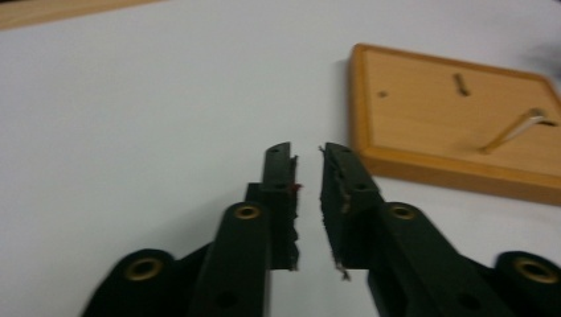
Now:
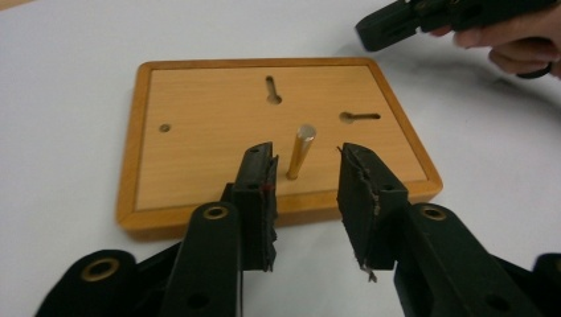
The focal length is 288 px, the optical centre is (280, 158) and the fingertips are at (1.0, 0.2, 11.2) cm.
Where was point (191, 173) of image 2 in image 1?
[408, 130]
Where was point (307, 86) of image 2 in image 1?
[489, 88]
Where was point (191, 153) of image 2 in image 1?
[405, 116]
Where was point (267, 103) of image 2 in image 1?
[457, 94]
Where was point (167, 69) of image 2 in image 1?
[376, 51]
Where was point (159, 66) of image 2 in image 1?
[370, 48]
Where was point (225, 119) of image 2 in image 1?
[427, 98]
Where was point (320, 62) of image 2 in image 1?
[500, 71]
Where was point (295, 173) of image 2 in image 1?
[490, 150]
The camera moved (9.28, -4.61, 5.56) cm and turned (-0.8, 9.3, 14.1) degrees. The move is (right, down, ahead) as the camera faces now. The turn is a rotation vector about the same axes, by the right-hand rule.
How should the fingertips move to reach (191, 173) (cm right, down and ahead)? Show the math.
In image 1: (408, 130)
Lens distortion: small
Corrected for the turn = (408, 130) rotated by (0.8, -9.3, -14.1) degrees = (346, 104)
Disparity in x = 346 - 191 = 155 px
Pixels from centre = 346 - 280 = 66 px
Depth = (focal length * move right - pixels from centre * move ahead) / disparity = (288 * 9.28 - 66 * 5.56) / 155 = (2672.64 - 366.96) / 155 = 2305.68 / 155 = 14.9 cm
Right of the camera = (x - centre x) * depth / focal length = (191 - 280) * 14.9 / 288 = -4.6 cm
Down from the camera = (y - centre y) * depth / focal length = (173 - 158) * 14.9 / 288 = 0.8 cm
From the fingertips = (right, down, depth) - fingertips = (-4.6, 0.8, 14.9) - (1.0, 0.2, 11.2) = (-5.6, 0.6, 3.7) cm
Would closing now pinch that exact spot? no
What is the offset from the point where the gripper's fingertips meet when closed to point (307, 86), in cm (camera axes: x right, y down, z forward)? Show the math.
In image 1: (489, 88)
Lens distortion: small
Corrected for the turn = (489, 88) rotated by (0.8, -9.3, -14.1) degrees = (405, 51)
Disparity in x = 405 - 307 = 98 px
Pixels from centre = 405 - 280 = 125 px
Depth = (focal length * move right - pixels from centre * move ahead) / disparity = (288 * 9.28 - 125 * 5.56) / 98 = (2672.64 - 695) / 98 = 1977.64 / 98 = 20.2 cm
Right of the camera = (x - centre x) * depth / focal length = (307 - 280) * 20.2 / 288 = 1.9 cm
Down from the camera = (y - centre y) * depth / focal length = (86 - 158) * 20.2 / 288 = -5.0 cm
From the fingertips = (right, down, depth) - fingertips = (1.9, -5.0, 20.2) - (1.0, 0.2, 11.2) = (0.9, -5.2, 9.0) cm
Would closing now pinch that exact spot? no
